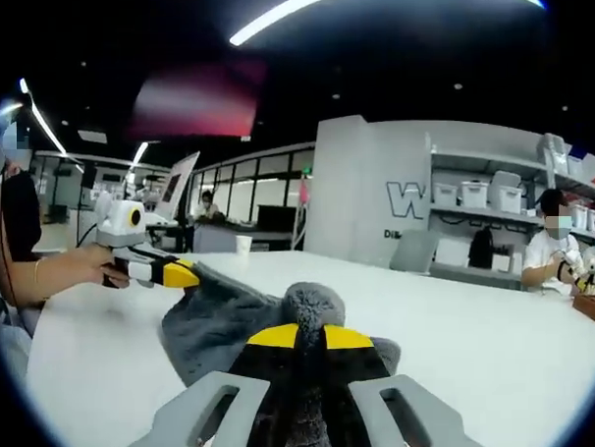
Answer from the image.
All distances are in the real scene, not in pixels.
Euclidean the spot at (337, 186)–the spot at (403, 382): 3.270 meters.
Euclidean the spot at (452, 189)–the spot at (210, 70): 2.482 meters.
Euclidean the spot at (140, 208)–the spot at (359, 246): 3.123 meters.
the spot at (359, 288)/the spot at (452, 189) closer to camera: The spot at (359, 288).
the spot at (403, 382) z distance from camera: 0.047 meters.
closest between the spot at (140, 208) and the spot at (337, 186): The spot at (140, 208).
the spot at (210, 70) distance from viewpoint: 0.641 meters.
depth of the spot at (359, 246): 3.111 meters.
